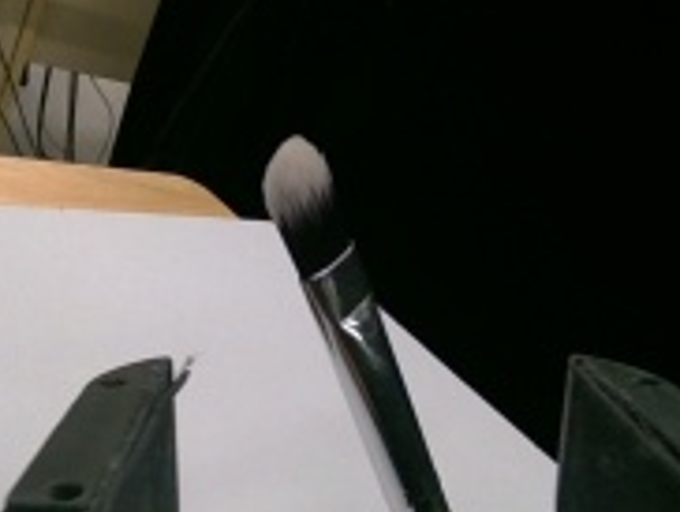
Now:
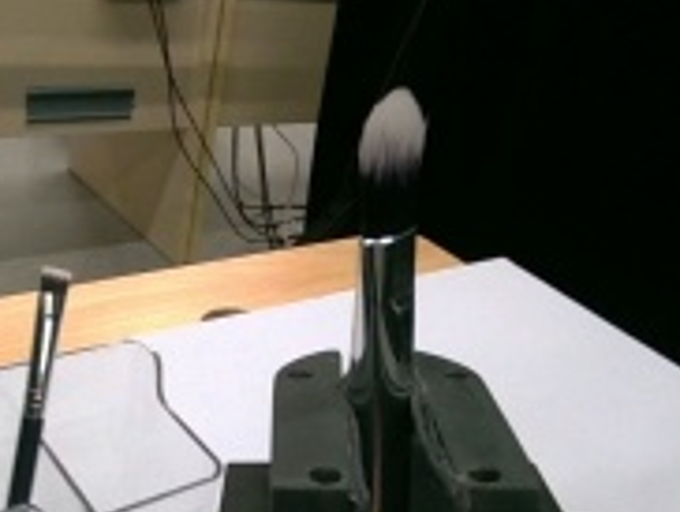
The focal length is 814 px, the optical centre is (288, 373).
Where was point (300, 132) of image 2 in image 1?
[119, 93]
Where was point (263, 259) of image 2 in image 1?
[10, 164]
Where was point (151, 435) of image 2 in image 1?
out of view
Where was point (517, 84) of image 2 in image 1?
[341, 88]
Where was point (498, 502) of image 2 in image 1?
on the gripper
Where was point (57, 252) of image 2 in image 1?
out of view
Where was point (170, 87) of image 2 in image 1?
out of view
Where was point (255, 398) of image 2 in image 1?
out of view
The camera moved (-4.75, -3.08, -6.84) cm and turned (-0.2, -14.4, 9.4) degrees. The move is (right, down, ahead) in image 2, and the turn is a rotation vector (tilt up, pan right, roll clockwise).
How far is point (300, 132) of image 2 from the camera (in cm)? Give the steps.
Match in image 1: (119, 93)
Lens distortion: small
Without the rotation = (119, 93) rotated by (0.2, 14.4, -9.4) degrees = (283, 111)
Disparity in y = 111 − 132 = -21 px
Pixels from centre = 111 − 373 = -262 px
Depth = (focal length × move down − pixels from centre × move ahead) / disparity = (814 × (-3.08) − (-262) × (-6.84)) / (-21) = (-2507.12 − 1792.08) / (-21) = -4299.2 / (-21) = 204.7 cm
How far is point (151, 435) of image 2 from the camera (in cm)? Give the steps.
Match in image 1: out of view, so can't triangulate
Estimated depth ≈ 28.9 cm
